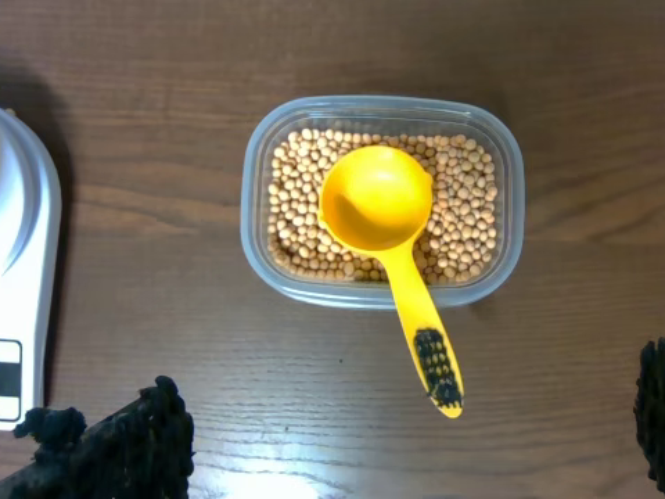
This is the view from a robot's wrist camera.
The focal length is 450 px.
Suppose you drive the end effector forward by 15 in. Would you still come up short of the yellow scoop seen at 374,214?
nope
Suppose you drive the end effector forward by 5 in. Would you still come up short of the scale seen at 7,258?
yep
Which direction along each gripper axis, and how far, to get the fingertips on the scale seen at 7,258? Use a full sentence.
The hand-frame displacement from the fingertips to the scale seen at 7,258 is 9.9 in left, 2.2 in down and 7.3 in forward.
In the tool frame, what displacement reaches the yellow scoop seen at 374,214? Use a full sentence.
In the tool frame, the offset from the fingertips to the yellow scoop seen at 374,214 is 0.5 in left, 0.9 in down and 7.1 in forward.
